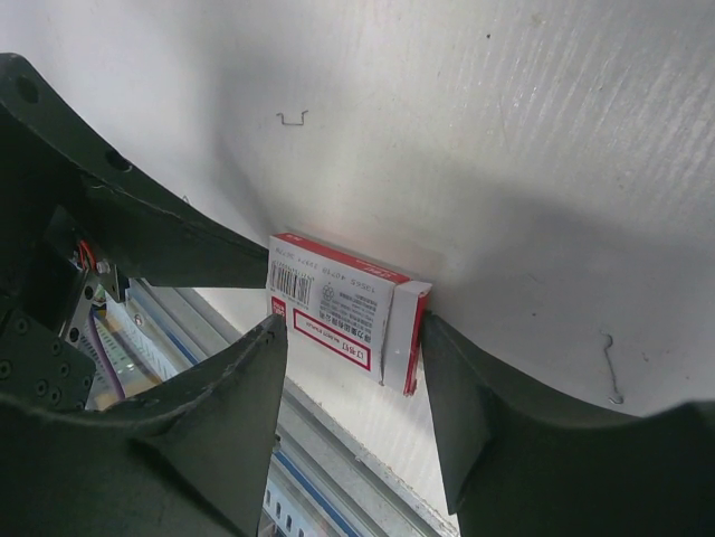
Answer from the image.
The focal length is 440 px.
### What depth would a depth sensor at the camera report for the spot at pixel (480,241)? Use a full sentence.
The spot at pixel (480,241) is at a depth of 5.1 inches.

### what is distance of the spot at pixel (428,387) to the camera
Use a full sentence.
In this image, the depth of the spot at pixel (428,387) is roughly 5.4 inches.

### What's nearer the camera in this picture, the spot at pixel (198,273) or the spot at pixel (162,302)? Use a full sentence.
Of the spot at pixel (198,273) and the spot at pixel (162,302), the lower depth value goes to the spot at pixel (198,273).

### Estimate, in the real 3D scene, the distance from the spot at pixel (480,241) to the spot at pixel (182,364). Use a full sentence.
Measured point to point, the spot at pixel (480,241) and the spot at pixel (182,364) are 10.6 inches apart.

